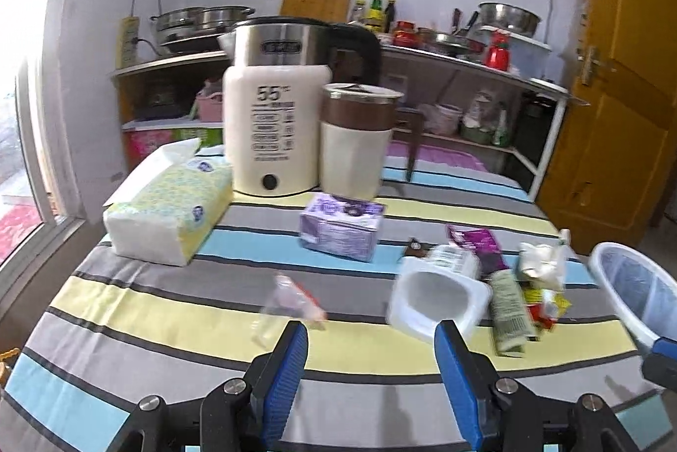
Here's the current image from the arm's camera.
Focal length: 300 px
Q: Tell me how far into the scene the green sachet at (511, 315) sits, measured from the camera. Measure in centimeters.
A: 22.6 centimeters
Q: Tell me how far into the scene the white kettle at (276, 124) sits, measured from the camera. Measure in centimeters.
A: 31.4 centimeters
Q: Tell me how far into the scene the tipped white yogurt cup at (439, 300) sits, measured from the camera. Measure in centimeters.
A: 20.7 centimeters
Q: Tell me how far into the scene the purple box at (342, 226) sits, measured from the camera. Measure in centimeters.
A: 26.6 centimeters
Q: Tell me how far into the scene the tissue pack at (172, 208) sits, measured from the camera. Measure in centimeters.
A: 22.5 centimeters
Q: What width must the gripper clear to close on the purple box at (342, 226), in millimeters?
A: 73 millimeters
